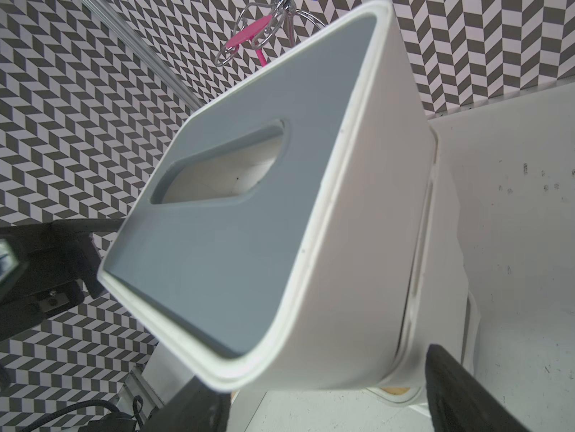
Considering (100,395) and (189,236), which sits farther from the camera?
(100,395)

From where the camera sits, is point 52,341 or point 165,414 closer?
point 165,414

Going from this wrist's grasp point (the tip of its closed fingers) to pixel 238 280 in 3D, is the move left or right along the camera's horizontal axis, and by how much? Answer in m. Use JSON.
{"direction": "left", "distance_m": 0.027}

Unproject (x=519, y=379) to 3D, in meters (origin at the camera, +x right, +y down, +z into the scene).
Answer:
(0.241, 0.158, 0.225)

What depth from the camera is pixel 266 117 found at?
0.112 meters

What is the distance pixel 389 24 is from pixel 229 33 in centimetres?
62.3

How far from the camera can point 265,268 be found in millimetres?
68

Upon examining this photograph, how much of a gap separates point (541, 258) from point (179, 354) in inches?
15.43

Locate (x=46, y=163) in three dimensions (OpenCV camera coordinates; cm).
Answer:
(-54.9, -11.0, 60.8)

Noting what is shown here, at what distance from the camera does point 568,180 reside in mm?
284

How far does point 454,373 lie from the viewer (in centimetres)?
6.9

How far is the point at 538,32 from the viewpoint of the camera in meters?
0.336

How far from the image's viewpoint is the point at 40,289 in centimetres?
20.1

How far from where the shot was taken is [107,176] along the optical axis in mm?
686

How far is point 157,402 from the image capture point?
22.76 inches

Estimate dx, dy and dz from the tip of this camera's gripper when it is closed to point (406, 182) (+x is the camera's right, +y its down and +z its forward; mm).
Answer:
(36, -66, 4)

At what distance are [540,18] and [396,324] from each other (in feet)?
1.656

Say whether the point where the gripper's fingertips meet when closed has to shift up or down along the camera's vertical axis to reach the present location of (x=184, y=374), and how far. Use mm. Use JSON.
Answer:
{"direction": "down", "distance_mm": 301}

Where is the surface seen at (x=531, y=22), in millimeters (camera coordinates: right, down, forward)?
(359, -267, 332)

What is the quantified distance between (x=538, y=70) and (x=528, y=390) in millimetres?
449

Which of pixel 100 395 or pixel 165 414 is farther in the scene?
pixel 100 395

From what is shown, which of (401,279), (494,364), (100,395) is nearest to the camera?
(401,279)

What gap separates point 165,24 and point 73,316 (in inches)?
28.01

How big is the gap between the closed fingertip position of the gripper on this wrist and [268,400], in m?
0.366

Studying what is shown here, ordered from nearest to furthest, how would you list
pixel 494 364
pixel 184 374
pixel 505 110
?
pixel 494 364
pixel 505 110
pixel 184 374

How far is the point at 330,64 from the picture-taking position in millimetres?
94

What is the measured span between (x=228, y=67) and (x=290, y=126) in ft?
2.250
